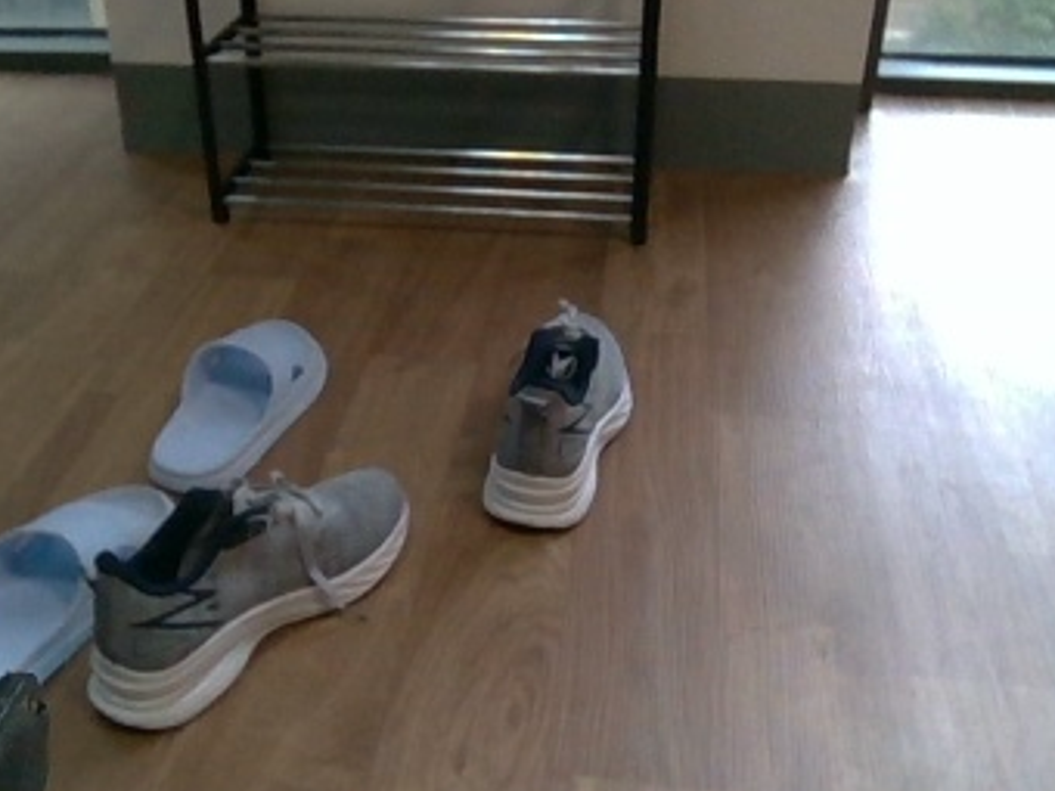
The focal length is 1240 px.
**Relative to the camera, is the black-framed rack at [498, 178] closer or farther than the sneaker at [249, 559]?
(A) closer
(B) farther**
(B) farther

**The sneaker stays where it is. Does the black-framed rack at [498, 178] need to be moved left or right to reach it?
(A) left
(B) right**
(A) left

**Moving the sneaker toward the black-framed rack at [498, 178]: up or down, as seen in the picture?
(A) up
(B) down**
(A) up

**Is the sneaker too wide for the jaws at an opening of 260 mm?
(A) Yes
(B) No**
(B) No

